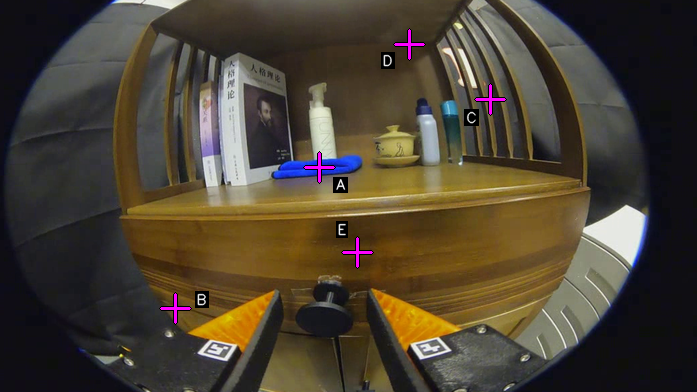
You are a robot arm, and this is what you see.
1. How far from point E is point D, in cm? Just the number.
58.2
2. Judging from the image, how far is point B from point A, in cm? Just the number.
32.6
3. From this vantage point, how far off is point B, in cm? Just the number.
18.0
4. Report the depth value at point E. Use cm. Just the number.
15.1
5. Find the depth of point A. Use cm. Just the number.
34.9
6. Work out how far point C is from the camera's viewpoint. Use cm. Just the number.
28.2
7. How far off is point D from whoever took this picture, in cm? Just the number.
41.8
